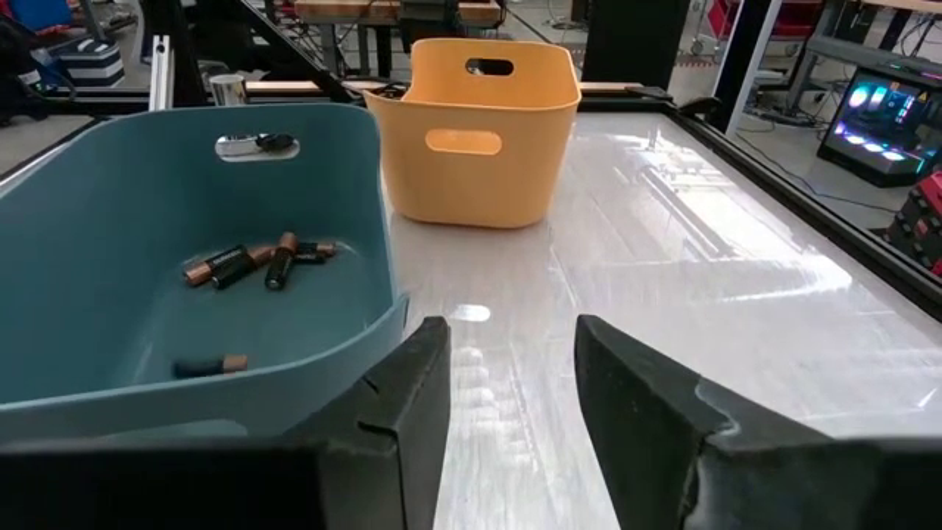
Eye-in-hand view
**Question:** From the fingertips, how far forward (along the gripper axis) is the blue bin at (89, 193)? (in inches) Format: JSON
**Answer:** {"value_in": 7.6}

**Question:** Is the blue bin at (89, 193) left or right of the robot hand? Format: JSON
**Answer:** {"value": "left"}

